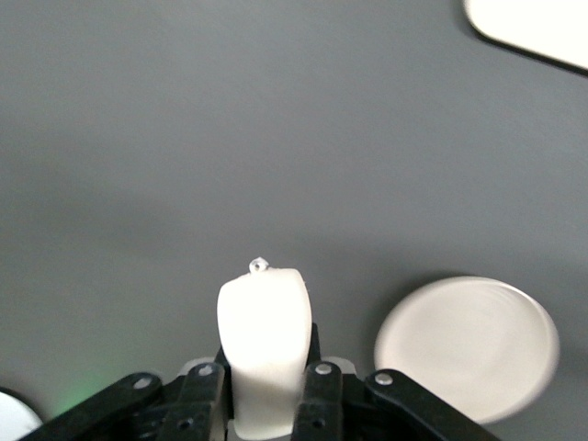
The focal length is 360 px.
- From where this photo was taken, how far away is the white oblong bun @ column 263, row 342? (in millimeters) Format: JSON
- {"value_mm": 124}
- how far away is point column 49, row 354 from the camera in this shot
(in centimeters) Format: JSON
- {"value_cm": 47.1}
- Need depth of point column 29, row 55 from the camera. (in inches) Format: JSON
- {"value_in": 14.5}
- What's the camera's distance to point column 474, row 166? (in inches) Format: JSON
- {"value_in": 14.7}
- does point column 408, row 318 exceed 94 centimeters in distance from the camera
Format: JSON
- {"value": false}
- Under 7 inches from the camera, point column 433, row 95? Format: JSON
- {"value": false}
